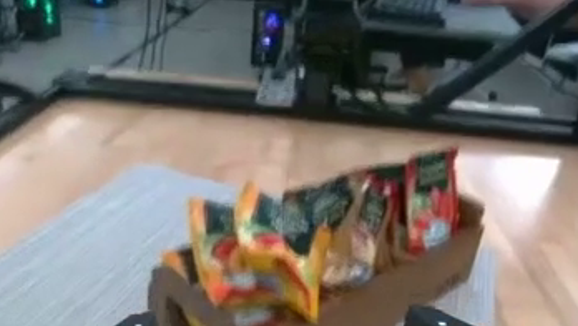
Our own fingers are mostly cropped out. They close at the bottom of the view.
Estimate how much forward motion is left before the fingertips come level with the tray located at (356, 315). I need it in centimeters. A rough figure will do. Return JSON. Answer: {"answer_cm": 19}
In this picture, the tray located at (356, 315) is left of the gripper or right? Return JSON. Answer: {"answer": "right"}
